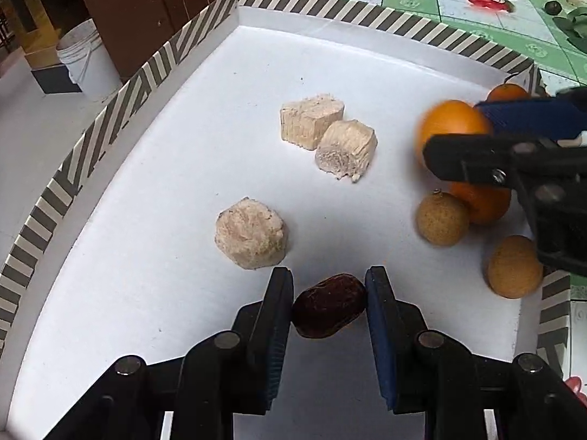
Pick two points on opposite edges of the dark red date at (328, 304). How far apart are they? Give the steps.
True span ≈ 1.8 cm
Endpoints: (317, 283), (341, 329)
Apparent span = √((341 − 317)² + (329 − 283)²) = 52 px
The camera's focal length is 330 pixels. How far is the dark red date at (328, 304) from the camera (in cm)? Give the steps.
Distance = focal length × true span / apparent span = 330 × 1.8 / 52 = 11.4 cm
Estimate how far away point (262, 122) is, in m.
0.180
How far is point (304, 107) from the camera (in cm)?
16.4
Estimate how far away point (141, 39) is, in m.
1.155
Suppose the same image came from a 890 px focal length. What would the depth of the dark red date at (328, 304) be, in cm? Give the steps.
Distance = focal length × true span / apparent span = 890 × 1.8 / 52 = 30.8 cm
